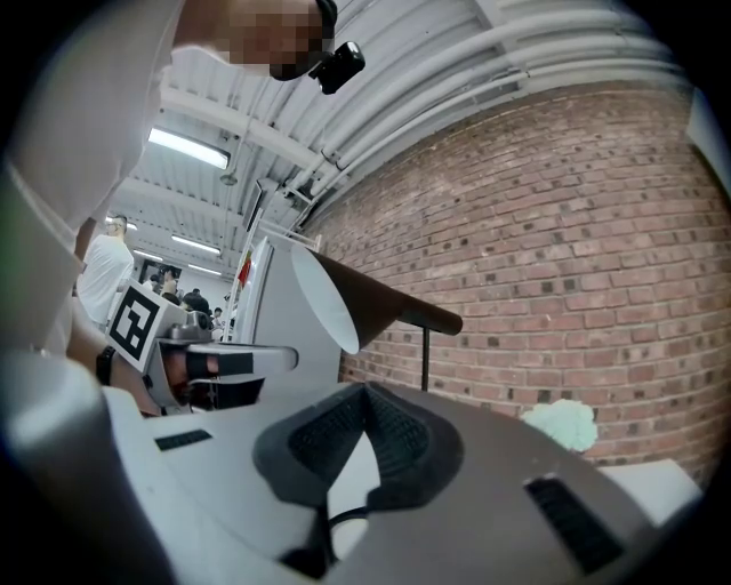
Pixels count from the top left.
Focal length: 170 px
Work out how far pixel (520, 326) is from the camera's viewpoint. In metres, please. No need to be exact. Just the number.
0.46

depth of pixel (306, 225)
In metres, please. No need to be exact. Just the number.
2.23

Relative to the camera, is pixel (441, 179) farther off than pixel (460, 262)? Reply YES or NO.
YES

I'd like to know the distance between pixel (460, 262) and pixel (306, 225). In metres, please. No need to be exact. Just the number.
2.14

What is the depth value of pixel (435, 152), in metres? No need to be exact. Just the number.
0.89

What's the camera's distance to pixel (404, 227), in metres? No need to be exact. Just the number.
0.94

